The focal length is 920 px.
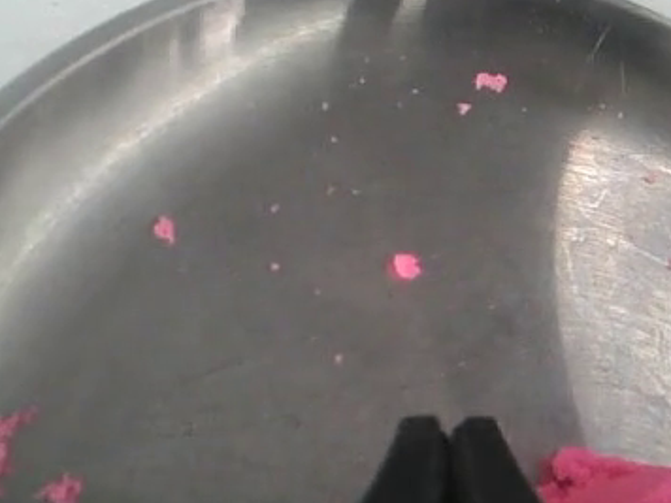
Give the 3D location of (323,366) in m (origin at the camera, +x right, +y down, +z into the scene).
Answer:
(-0.002, 0.019, 0.152)

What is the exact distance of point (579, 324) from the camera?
0.176 meters

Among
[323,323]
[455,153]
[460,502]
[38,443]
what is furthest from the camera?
[455,153]

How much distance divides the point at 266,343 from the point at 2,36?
64mm

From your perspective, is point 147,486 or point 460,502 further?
point 147,486

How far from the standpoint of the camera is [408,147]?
0.584ft

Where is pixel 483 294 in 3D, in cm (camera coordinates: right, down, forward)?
(2.8, 0.8, 17.1)

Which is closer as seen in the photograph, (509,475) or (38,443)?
(509,475)

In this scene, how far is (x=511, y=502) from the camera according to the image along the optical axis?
0.300 feet

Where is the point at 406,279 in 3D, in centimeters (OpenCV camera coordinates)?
(1.3, 0.5, 16.5)

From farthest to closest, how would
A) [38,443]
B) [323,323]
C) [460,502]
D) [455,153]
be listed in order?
[455,153] > [323,323] > [38,443] > [460,502]

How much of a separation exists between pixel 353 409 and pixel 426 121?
0.062 metres

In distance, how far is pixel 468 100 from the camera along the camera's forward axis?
0.189 meters

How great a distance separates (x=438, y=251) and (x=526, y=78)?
52mm

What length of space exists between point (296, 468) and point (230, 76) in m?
0.068

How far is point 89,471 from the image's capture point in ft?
0.432

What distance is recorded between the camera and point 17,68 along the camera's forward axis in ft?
0.503

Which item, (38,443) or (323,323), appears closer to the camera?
(38,443)

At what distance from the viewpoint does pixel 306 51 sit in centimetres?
17.4

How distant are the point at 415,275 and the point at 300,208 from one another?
0.079 feet

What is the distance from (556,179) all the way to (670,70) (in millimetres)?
44

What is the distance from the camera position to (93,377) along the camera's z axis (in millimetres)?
137

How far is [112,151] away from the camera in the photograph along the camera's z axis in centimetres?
14.9
